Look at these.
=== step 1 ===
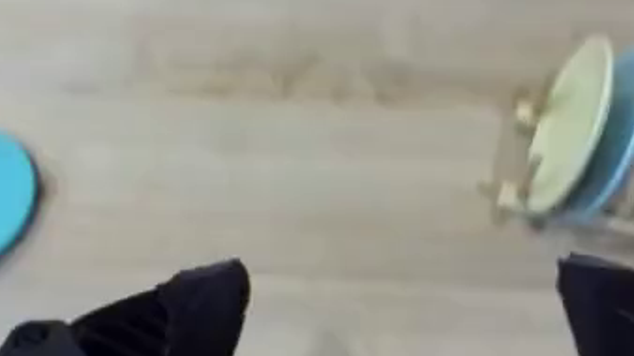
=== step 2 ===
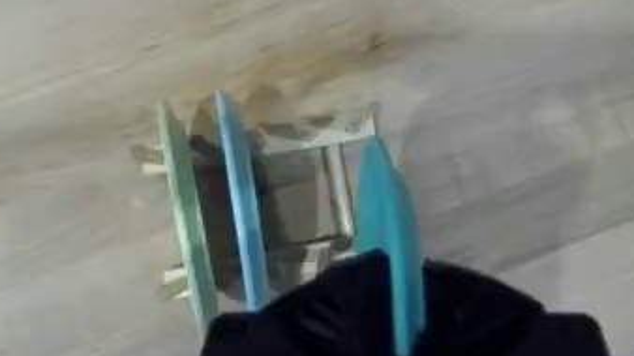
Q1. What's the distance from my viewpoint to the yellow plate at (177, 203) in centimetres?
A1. 28.2 cm

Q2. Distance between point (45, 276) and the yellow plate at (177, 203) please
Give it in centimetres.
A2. 15.5 cm

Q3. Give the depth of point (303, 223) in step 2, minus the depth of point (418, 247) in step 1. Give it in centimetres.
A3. -6.3 cm

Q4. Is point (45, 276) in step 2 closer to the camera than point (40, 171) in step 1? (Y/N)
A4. Y

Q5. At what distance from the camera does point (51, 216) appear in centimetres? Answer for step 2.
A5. 39.7 cm

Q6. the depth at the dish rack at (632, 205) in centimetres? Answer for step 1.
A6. 46.0 cm

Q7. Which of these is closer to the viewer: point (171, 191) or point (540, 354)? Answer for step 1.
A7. point (540, 354)

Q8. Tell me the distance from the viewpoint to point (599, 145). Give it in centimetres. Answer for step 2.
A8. 39.7 cm

